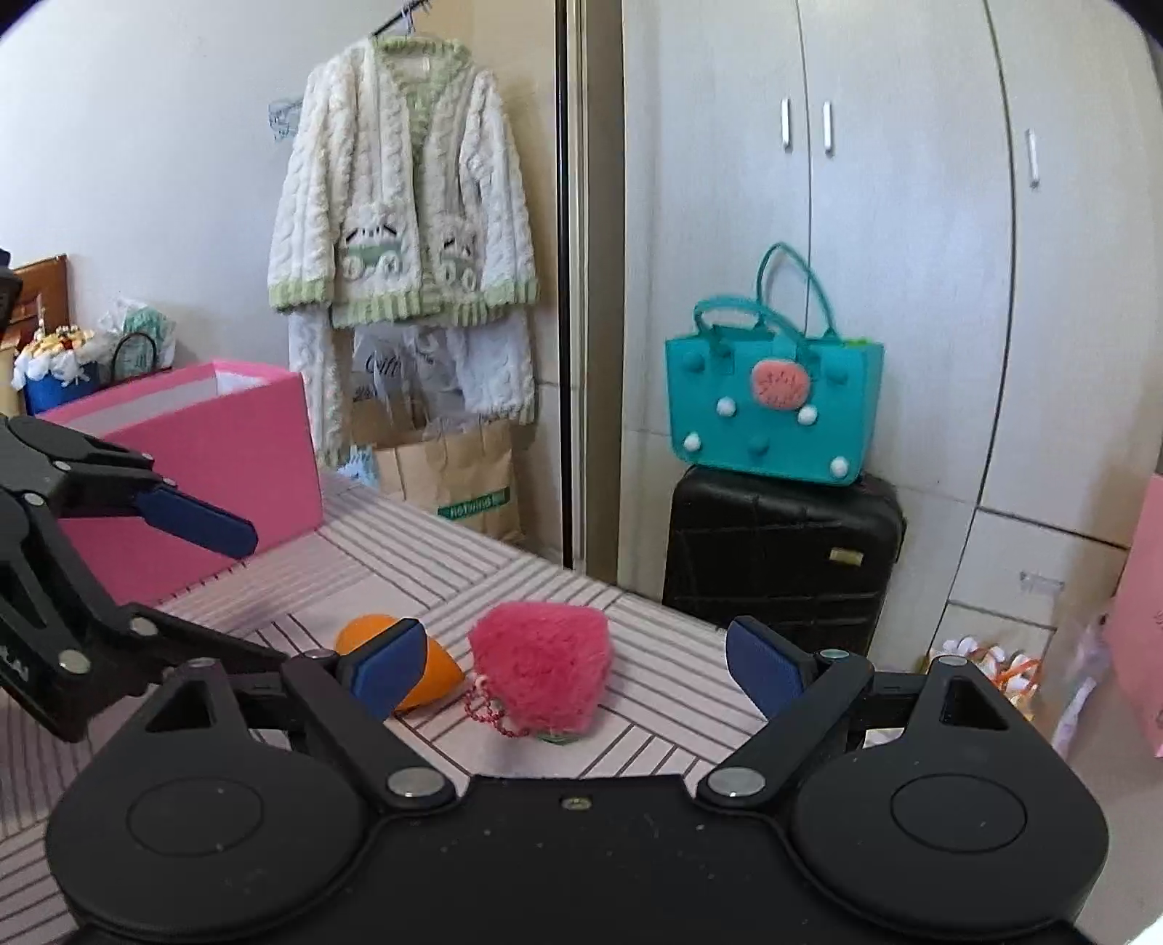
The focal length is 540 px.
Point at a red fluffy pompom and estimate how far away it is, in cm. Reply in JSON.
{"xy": [543, 658], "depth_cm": 19.5}
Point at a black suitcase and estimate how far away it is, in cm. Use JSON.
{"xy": [797, 556], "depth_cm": 72.7}
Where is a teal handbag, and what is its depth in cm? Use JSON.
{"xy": [777, 401], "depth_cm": 70.6}
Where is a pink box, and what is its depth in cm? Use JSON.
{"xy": [224, 428], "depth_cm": 28.0}
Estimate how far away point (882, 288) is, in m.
0.720
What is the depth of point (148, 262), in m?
1.016
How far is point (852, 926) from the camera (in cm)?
3.1
